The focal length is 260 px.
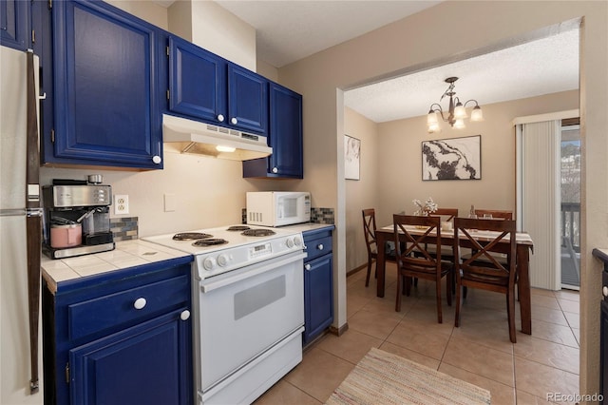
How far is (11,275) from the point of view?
87 centimetres

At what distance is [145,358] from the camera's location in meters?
1.18

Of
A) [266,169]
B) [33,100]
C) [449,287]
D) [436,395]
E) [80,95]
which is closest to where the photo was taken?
[33,100]

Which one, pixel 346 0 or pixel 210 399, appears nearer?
pixel 210 399

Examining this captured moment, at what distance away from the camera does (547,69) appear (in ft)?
9.21

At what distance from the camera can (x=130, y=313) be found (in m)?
1.13

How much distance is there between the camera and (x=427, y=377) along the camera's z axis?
5.88 feet

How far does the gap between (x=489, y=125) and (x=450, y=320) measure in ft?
9.61

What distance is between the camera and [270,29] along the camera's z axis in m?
2.16

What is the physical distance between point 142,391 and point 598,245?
7.73 ft

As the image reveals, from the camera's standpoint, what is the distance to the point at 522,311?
2.33m

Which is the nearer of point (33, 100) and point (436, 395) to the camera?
point (33, 100)

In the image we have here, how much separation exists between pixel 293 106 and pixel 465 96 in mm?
2621

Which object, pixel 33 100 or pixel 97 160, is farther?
pixel 97 160

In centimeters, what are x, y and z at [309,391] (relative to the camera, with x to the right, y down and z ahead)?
(3, 121, 168)

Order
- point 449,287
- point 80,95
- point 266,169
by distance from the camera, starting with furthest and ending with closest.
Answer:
1. point 449,287
2. point 266,169
3. point 80,95

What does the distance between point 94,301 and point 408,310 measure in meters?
2.74

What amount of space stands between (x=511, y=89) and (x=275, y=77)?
9.84ft

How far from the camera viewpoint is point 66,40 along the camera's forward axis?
3.96 ft

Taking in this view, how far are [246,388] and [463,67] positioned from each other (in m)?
3.44

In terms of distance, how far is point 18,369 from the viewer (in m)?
0.88

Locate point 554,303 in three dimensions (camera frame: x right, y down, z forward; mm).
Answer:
(2767, 1118, 2900)

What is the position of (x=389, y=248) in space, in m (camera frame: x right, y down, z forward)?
(1.16, 0.62, 3.55)
